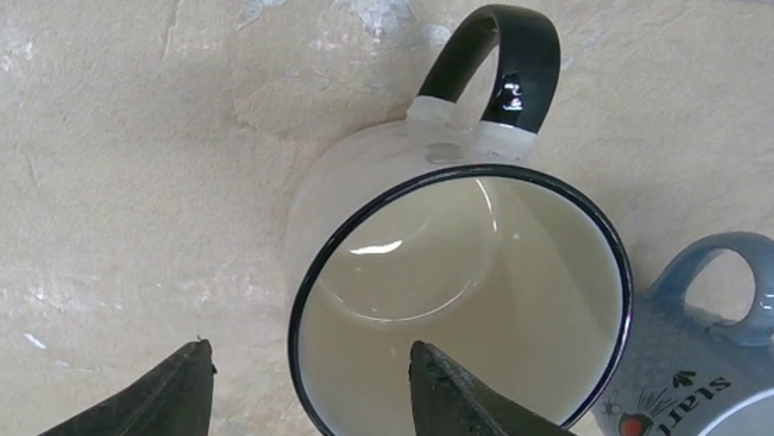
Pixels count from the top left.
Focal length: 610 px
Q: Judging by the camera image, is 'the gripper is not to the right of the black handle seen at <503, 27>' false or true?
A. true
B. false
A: A. true
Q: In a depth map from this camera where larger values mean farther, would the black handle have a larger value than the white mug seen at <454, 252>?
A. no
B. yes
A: A. no
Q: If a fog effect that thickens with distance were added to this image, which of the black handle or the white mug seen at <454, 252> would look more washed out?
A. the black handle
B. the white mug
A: B. the white mug
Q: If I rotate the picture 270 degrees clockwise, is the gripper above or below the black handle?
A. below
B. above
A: A. below
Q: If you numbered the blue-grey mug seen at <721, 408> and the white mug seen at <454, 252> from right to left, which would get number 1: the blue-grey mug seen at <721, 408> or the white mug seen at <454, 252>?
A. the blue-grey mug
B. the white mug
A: A. the blue-grey mug
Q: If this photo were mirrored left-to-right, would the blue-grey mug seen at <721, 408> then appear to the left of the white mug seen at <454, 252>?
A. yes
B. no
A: A. yes
